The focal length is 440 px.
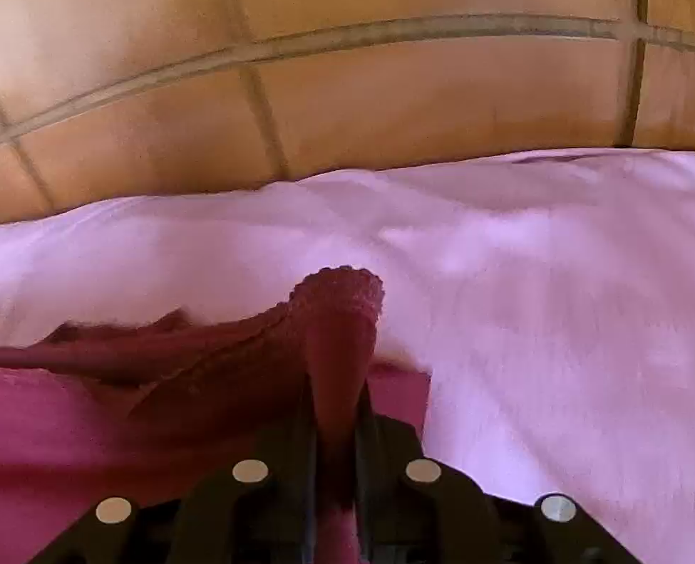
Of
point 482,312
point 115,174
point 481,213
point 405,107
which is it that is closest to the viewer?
point 482,312

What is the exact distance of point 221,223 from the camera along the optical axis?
409 millimetres

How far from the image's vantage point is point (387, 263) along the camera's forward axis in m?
0.329

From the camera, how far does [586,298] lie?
0.273 metres

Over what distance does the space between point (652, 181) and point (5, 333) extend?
673 millimetres

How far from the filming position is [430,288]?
0.304m

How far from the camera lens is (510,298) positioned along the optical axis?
0.937 feet

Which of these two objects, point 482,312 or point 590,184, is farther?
point 590,184

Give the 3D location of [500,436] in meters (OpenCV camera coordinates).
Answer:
(0.085, 0.085, 0.222)

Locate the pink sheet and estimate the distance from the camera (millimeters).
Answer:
(650,337), 240 millimeters

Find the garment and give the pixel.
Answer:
(8,444)

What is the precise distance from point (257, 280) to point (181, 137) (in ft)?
0.789

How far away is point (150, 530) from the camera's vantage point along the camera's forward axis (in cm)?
6.4

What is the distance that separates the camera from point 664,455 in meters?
0.187

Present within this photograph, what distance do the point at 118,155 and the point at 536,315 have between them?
19.88 inches

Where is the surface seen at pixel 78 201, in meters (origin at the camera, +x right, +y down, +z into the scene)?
(-0.398, -0.119, 0.556)

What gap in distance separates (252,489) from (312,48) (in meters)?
0.401

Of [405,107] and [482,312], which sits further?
[405,107]

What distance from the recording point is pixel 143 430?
21.5 cm
